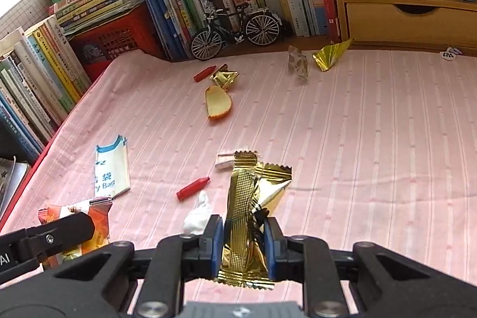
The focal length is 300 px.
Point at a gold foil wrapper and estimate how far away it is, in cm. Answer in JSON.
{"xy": [258, 185], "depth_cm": 14.2}
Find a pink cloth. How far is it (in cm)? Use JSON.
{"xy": [423, 156], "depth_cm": 30.7}
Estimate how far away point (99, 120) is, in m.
0.54
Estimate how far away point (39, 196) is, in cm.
43.2
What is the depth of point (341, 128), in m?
0.37
